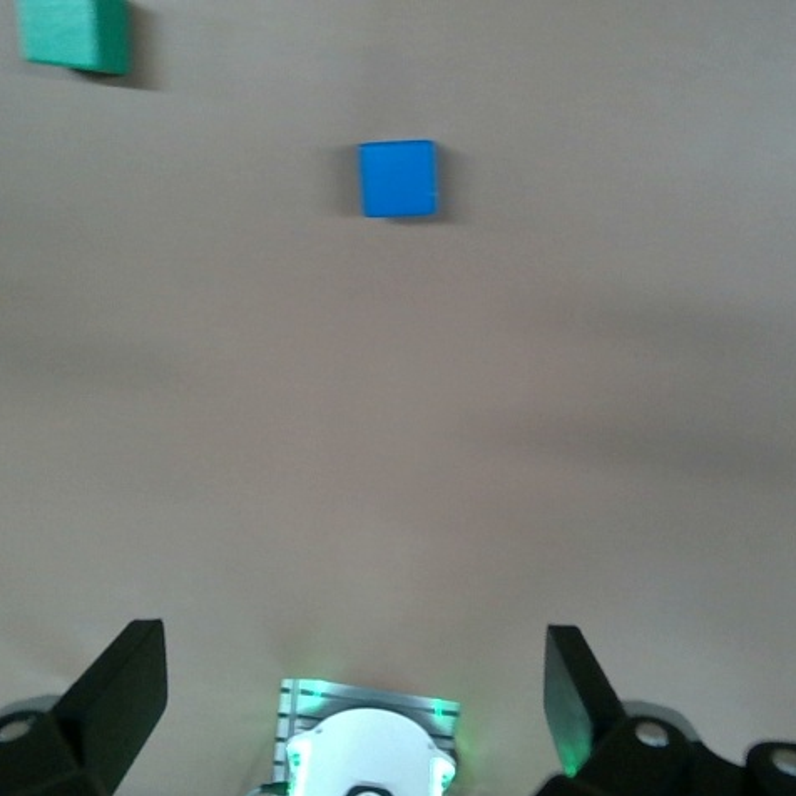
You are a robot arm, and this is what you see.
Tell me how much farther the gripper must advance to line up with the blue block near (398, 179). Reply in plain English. The forward distance from the fingertips along the gripper's axis to the blue block near (398, 179) is 30.5 cm.
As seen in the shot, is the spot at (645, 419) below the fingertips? No.
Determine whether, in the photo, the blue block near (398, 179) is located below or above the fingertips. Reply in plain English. The blue block near (398, 179) appears above the fingertips in the photo.
